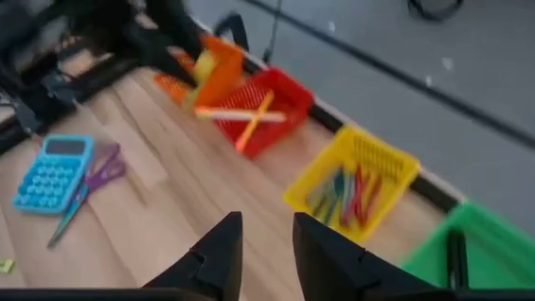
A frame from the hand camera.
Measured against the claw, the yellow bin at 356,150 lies right.
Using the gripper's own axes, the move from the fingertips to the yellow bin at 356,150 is 16.3 cm to the right, 8.0 cm down and 35.0 cm forward.
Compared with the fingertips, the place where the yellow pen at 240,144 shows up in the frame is higher.
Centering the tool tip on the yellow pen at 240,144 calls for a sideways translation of 1.2 cm to the left.
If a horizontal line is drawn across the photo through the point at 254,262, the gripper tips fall above it.
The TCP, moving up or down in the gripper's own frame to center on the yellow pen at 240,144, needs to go 6.8 cm down.
